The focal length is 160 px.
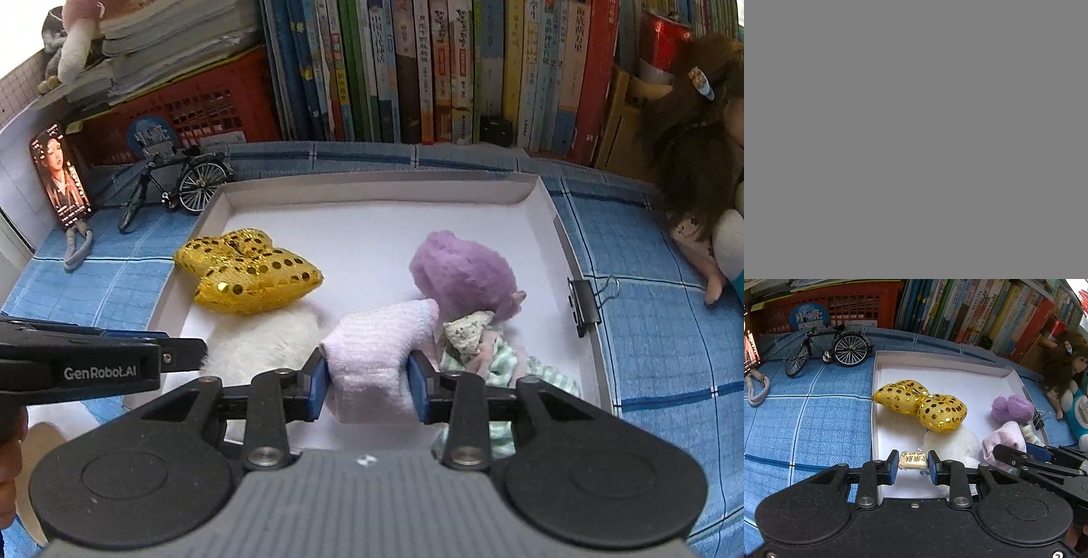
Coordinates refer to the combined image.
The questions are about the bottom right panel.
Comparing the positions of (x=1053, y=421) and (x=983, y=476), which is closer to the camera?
(x=983, y=476)

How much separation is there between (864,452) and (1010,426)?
0.628 ft

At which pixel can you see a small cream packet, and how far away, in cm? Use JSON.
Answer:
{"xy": [913, 463], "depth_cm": 13.7}

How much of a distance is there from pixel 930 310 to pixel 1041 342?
324 mm

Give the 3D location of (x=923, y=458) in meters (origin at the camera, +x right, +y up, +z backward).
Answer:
(0.006, -0.035, -0.139)

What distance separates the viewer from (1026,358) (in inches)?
14.75

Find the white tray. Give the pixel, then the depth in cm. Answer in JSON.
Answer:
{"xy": [944, 359], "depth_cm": 27.8}

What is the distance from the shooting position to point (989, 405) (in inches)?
10.90

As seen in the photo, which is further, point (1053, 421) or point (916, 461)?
point (1053, 421)

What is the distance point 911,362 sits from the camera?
0.894 feet

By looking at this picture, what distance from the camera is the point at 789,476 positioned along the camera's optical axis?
0.15 metres

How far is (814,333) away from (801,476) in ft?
0.85

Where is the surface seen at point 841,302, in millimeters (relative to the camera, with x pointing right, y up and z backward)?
(-141, 217, -224)

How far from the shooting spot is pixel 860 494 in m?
0.06

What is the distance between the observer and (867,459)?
190 mm

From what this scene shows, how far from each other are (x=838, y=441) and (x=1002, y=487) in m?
0.19

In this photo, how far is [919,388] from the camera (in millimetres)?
214

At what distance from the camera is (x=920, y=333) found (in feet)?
1.06

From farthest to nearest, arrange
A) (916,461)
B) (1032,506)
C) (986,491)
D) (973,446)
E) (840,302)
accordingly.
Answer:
1. (840,302)
2. (973,446)
3. (916,461)
4. (986,491)
5. (1032,506)
